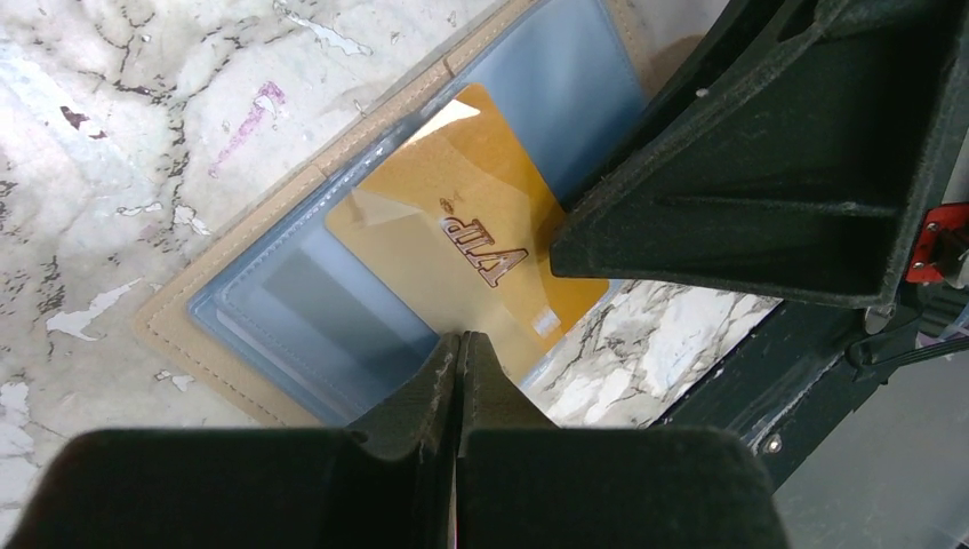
1. Is a finger opening of 2 cm too small for the gold card? (yes/no)
Yes
2. Horizontally speaking, does the card holder located at (314, 342) need to move left or right to be in the middle of the image?
Right
3. So if the gold card located at (446, 222) were to go to where the card holder located at (314, 342) is, what's that move in the camera's left/right, up/down and forward/back? I need it in centimeters.
Left 3.7 cm, down 3.4 cm, back 0.1 cm
